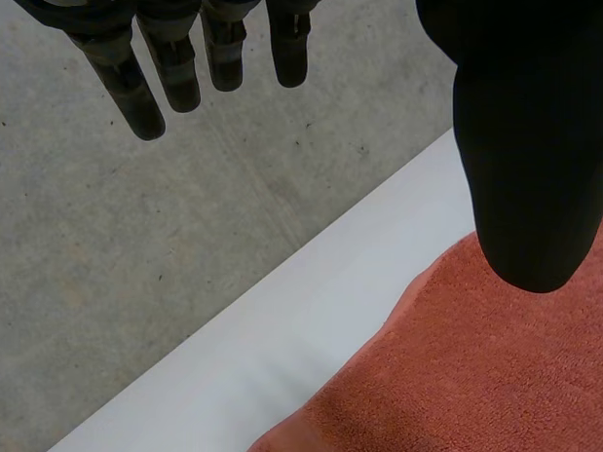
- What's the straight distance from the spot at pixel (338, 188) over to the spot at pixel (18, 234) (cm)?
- Approx. 48.7 centimetres.
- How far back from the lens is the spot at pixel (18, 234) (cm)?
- Approx. 48.6 centimetres.
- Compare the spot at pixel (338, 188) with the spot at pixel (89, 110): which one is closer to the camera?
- The spot at pixel (89, 110).
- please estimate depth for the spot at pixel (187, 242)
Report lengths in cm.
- Approx. 58.1 centimetres.
